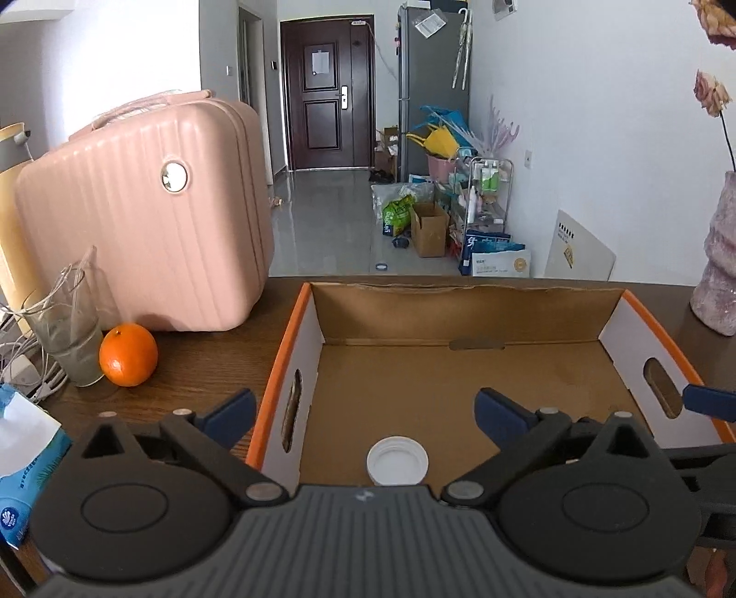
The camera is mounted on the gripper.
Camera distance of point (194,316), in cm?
32.2

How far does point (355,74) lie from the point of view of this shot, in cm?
363.0

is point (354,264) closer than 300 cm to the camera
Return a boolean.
true

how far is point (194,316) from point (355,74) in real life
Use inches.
174.2

